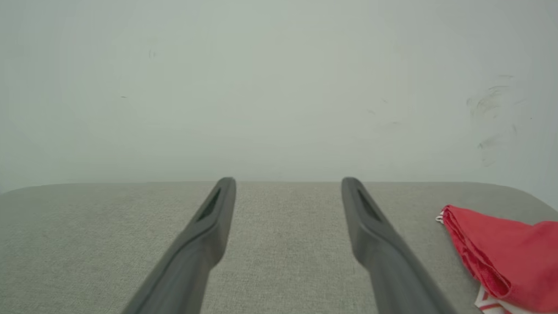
Please verify whether the lens is less than 0.13 m from pixel (x=261, y=247).
Answer:
Nope
depth from camera for pixel (x=127, y=280)
Answer in a sentence.
Answer:
That's 0.294 m.
Is the distance from the camera to pixel (x=442, y=40) greater than the distance to pixel (x=169, y=151)?
Answer:
Nope
What's the 3D distance pixel (x=169, y=151) to pixel (x=504, y=200)? Tell me briefly.
Answer:
Straight line: 0.729 m.
How much farther into the scene does pixel (x=504, y=200) lie than pixel (x=280, y=236)? Tell me briefly.
Answer:
0.060 m, approximately.
How far from pixel (x=442, y=40) is pixel (x=127, y=280)? Tell me briefly.
Answer:
0.658 m
